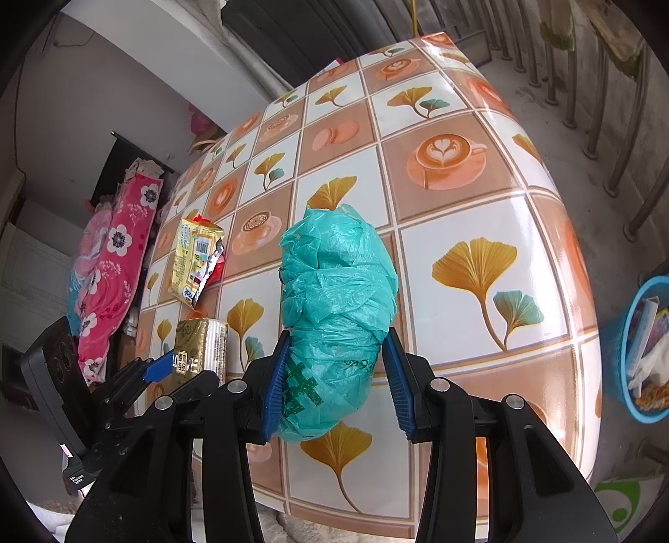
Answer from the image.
nearest to cam (the spot at pixel (172, 98)|the spot at pixel (550, 374)):
The spot at pixel (550, 374)
nearest to cam (the spot at pixel (478, 386)|the spot at pixel (185, 334)):
The spot at pixel (478, 386)
nearest to cam (the spot at pixel (272, 350)|the spot at pixel (410, 243)):
The spot at pixel (410, 243)
the spot at pixel (354, 200) depth (from camera):
196 millimetres
